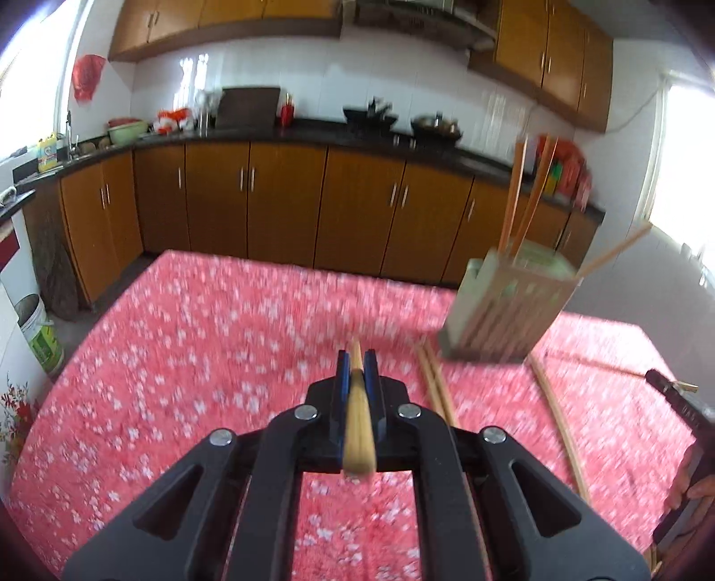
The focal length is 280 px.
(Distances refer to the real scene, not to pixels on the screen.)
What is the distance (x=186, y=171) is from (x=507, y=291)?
1.51 meters

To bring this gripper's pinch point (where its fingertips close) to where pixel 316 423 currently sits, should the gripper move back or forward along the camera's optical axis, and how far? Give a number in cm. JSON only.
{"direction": "back", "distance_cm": 5.6}

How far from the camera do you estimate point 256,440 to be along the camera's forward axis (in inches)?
2.78

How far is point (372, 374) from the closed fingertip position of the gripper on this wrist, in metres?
0.03

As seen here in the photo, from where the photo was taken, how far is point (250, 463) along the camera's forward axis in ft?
0.21

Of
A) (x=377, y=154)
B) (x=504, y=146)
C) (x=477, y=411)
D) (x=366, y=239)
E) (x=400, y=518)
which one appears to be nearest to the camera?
(x=400, y=518)

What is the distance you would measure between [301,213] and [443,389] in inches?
48.77

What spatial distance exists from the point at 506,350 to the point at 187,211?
61.96 inches

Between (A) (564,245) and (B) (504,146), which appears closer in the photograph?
(A) (564,245)

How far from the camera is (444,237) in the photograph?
145.3 cm

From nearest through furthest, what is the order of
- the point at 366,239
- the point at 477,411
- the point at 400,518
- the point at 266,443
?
the point at 266,443 < the point at 400,518 < the point at 477,411 < the point at 366,239

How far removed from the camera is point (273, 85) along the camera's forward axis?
53.76 inches

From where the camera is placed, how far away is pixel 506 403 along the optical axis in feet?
0.86

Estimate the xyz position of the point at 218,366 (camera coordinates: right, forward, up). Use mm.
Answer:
(-138, 243, -75)

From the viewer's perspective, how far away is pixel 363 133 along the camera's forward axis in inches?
52.86

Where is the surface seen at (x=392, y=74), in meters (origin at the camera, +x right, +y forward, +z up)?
(0.234, 1.363, 1.414)

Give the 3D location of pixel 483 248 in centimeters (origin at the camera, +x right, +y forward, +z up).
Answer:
(75.5, 149.5, 26.0)

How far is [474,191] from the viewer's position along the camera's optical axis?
1.30 m

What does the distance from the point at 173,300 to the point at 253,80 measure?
180.2 centimetres

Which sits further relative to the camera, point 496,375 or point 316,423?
point 496,375

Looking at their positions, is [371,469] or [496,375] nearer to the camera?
[371,469]

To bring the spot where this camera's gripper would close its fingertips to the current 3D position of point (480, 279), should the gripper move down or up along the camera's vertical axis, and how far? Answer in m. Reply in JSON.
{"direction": "up", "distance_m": 0.047}

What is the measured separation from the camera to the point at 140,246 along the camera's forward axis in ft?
4.36

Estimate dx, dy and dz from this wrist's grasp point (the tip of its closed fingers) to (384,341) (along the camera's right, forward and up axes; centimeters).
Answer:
(3.3, 19.1, -2.3)

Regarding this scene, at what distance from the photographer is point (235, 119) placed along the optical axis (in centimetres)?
140.5

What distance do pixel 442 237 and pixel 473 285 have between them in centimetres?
126.9

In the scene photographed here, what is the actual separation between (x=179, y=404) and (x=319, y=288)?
0.794 feet
